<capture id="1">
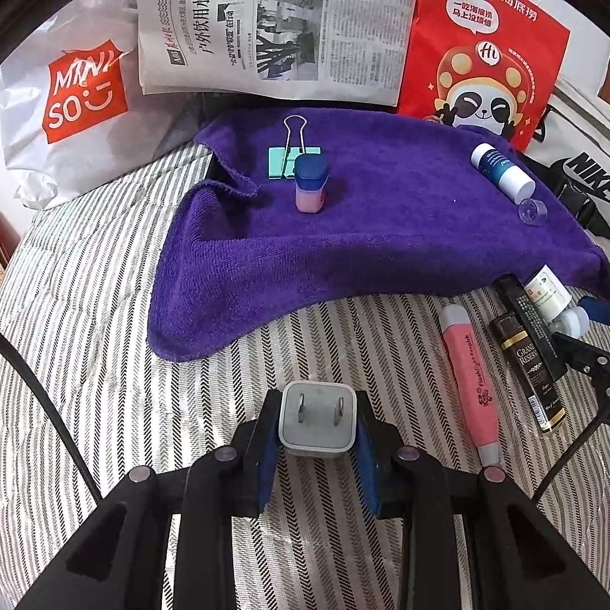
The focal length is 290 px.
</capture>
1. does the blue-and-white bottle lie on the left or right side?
Right
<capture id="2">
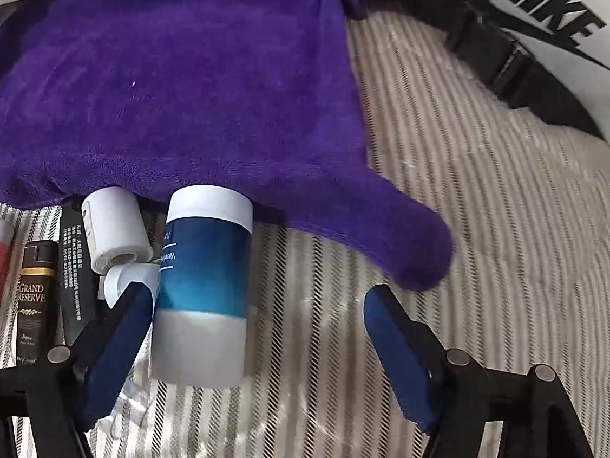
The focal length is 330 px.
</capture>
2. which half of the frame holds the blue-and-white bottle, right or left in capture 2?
Left
